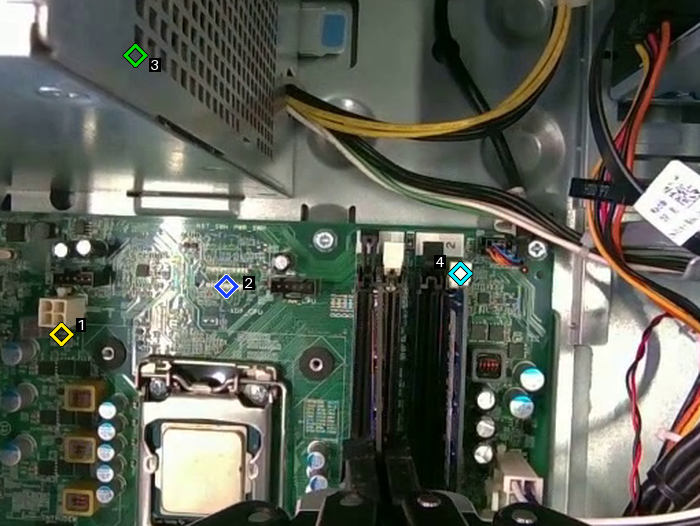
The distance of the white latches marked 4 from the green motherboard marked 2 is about eight centimetres.
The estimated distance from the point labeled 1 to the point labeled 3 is sixteen centimetres.
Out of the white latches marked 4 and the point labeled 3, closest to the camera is the point labeled 3.
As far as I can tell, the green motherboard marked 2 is nineteen centimetres from the camera.
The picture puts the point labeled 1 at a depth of nineteen centimetres.
